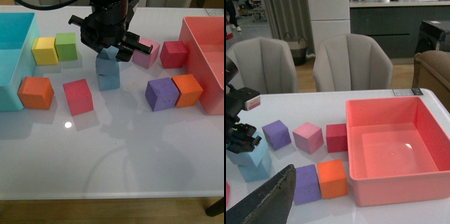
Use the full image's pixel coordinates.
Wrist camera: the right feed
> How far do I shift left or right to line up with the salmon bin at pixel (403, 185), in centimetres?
About 7.3 cm right, I think.
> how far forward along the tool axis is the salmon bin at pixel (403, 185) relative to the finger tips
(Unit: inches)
About 8.4 in.
